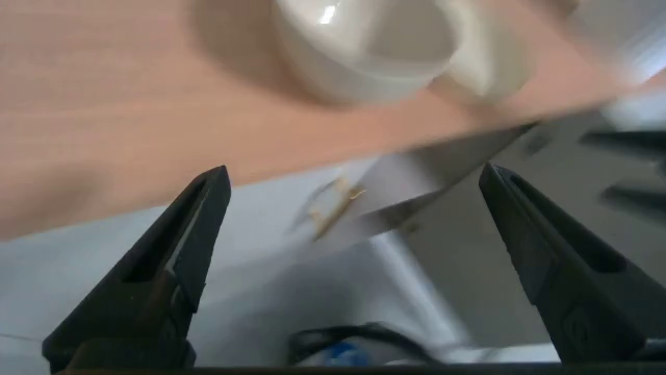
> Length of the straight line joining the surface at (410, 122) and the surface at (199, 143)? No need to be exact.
approximately 189 mm
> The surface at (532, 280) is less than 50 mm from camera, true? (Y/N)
N
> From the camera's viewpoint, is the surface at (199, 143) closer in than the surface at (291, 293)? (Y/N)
Y
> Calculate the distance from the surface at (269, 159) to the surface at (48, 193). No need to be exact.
approximately 130 mm
